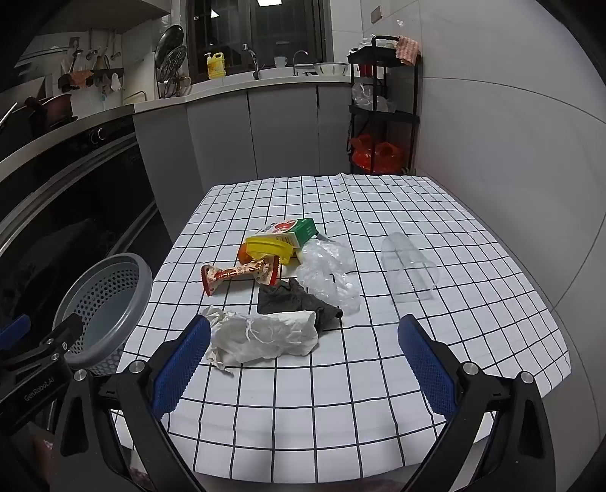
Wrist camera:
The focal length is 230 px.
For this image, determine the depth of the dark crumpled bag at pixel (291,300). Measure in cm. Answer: roughly 26.1 cm
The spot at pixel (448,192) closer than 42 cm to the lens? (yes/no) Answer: no
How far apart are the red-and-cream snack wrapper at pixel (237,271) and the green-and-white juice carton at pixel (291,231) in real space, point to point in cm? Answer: roughly 9.6 cm
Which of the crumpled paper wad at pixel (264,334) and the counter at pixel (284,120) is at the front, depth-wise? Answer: the crumpled paper wad
